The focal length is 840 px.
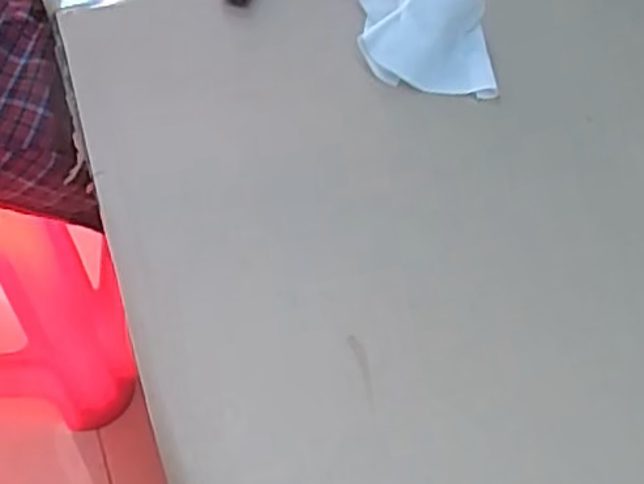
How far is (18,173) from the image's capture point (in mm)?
641

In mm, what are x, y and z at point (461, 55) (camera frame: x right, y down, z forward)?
(70, -96, 444)

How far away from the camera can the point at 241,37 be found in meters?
0.454

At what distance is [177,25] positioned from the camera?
455 mm

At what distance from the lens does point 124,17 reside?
0.460 meters

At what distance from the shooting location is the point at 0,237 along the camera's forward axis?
0.853 metres

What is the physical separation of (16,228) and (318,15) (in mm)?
517

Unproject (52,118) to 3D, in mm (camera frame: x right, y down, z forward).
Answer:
(-211, -97, 635)

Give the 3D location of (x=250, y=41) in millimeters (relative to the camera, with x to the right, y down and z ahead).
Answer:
(-40, -109, 454)

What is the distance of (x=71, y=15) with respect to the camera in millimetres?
461

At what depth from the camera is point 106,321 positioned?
3.388 feet

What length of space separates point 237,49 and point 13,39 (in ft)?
0.920

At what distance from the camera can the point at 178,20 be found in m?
0.458

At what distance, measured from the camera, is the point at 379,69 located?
0.438 metres
